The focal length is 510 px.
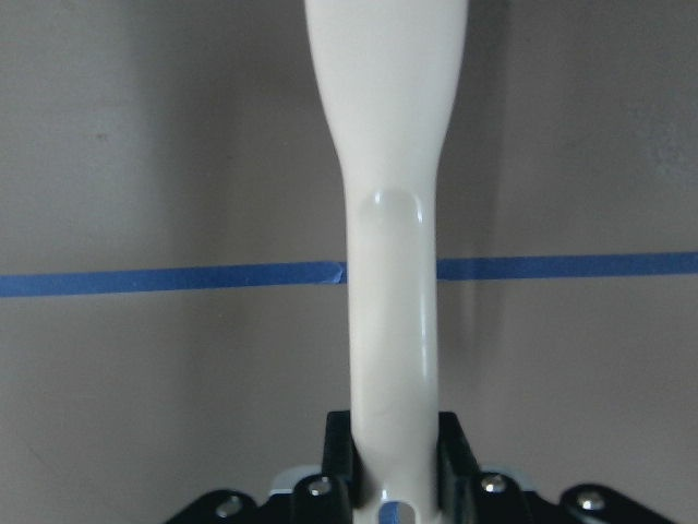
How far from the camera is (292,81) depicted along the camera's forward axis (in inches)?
7.25

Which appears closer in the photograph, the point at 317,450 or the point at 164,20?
the point at 164,20

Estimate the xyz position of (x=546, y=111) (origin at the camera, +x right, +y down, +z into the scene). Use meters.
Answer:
(0.069, -0.055, 0.186)

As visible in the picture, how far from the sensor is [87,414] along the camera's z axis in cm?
23.6

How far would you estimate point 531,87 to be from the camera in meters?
0.183

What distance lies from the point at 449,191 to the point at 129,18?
129 mm

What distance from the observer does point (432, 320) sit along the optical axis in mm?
143

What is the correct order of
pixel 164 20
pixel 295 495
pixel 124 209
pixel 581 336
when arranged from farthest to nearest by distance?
pixel 581 336
pixel 124 209
pixel 164 20
pixel 295 495

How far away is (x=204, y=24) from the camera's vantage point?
0.174m

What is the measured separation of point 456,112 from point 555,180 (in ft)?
0.154

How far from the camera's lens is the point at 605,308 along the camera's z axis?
218 mm

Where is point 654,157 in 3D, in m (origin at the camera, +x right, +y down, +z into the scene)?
(0.114, -0.041, 0.195)

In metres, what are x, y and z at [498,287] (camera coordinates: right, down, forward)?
(0.059, 0.010, 0.214)

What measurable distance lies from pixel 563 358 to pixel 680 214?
0.076 metres

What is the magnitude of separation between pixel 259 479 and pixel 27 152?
0.176 metres

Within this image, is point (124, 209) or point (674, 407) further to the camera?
point (674, 407)

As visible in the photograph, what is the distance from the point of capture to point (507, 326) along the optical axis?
0.219 m

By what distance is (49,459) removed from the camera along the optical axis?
0.246 m

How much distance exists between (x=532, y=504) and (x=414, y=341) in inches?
1.91

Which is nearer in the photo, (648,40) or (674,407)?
(648,40)

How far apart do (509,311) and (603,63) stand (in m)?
0.101

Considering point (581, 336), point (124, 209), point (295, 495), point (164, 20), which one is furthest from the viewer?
point (581, 336)

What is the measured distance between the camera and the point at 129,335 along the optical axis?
0.725ft
